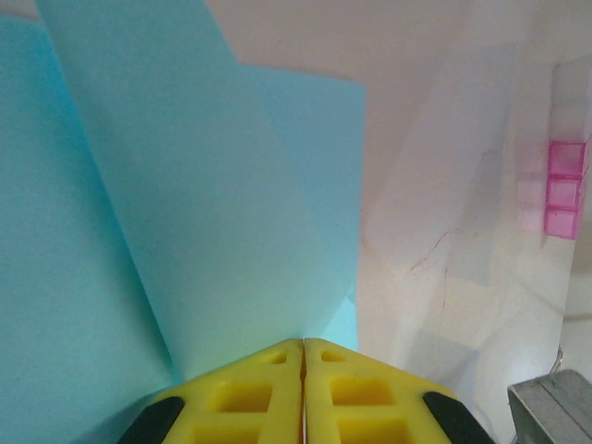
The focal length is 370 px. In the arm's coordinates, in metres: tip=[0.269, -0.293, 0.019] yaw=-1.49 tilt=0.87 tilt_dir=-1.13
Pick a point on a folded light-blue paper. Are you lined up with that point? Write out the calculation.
Folded light-blue paper: at (185, 231)
Spot straight below the gripper: (289, 350)
Error right in the image ≈ -0.028 m
Error up in the image ≈ 0.037 m
Image right, in the arm's axes = (cos(yaw), sin(yaw)) = (cos(-1.49), sin(-1.49)) = (0.081, -0.997)
Image up, in the arm's axes = (-sin(yaw), cos(yaw)) = (0.997, 0.081)
Move = error right × image right + error up × image up = -0.028 × (0.081, -0.997) + 0.037 × (0.997, 0.081) = (0.035, 0.031) m
Target = tip + move = (0.269, -0.293) + (0.035, 0.031) = (0.304, -0.262) m
Distance to move = √(0.035² + 0.031²) = 0.047 m
Lined up (within 0.02 m)? 0.047 ≥ 0.02, so no
